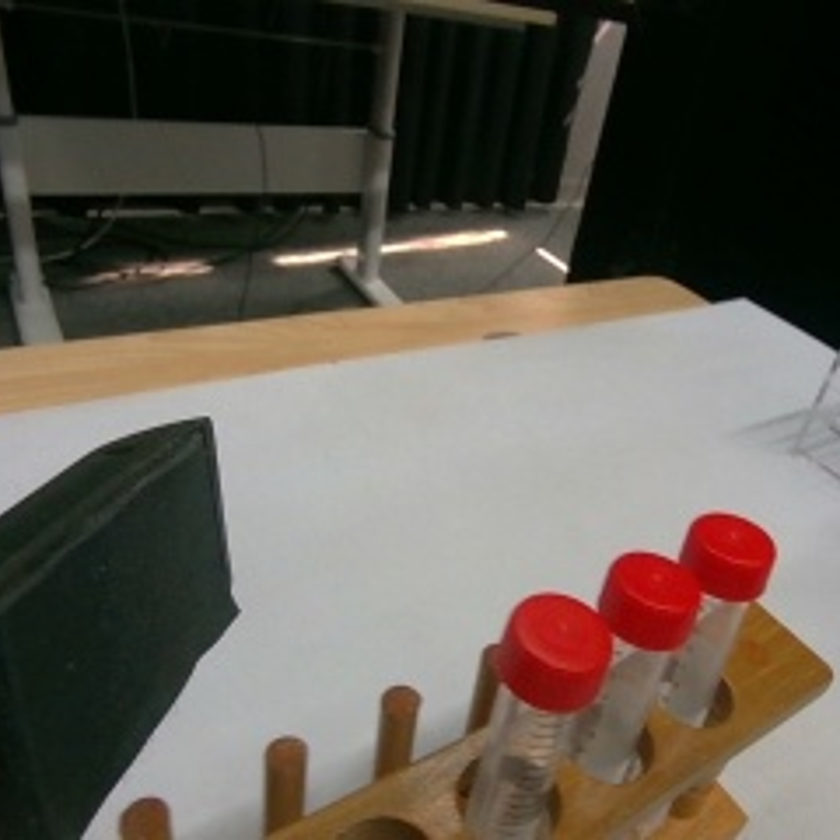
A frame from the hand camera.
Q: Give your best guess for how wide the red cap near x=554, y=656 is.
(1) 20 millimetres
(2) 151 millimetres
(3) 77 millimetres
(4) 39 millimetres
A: 1
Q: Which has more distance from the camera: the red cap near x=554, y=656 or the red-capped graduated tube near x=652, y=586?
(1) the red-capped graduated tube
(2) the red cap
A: 1
